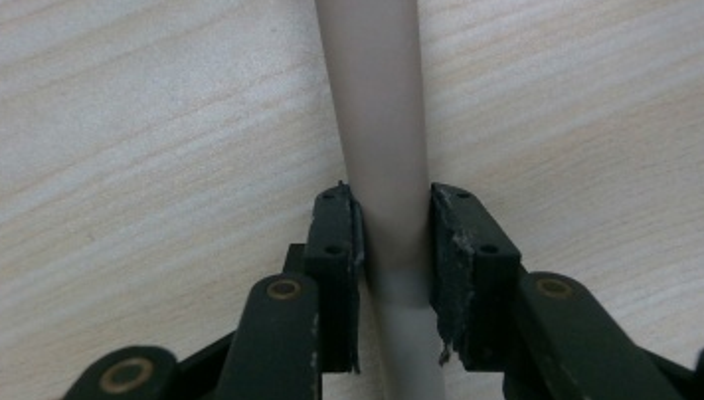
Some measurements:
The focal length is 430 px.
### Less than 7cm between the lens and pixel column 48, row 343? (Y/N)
N.

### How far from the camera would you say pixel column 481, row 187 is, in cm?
Its depth is about 13.5cm.

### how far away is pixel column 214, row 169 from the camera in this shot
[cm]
Roughly 13.4cm.

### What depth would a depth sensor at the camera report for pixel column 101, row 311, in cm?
Depth: 14.2cm.

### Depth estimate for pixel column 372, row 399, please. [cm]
Pixel column 372, row 399 sits about 15.4cm away.

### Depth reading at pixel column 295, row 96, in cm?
It's 13.0cm away.

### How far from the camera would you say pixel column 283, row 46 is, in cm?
Roughly 12.7cm.

